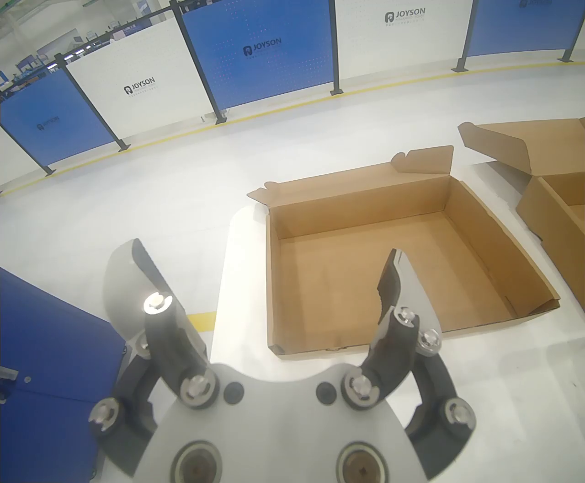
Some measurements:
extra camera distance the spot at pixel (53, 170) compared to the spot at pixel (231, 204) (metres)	1.61
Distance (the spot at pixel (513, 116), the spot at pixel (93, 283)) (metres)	3.73
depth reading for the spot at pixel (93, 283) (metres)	1.58
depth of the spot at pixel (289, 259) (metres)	0.39
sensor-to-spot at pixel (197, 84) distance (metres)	2.69
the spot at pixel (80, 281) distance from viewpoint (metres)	1.62
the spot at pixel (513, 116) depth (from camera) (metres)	1.74
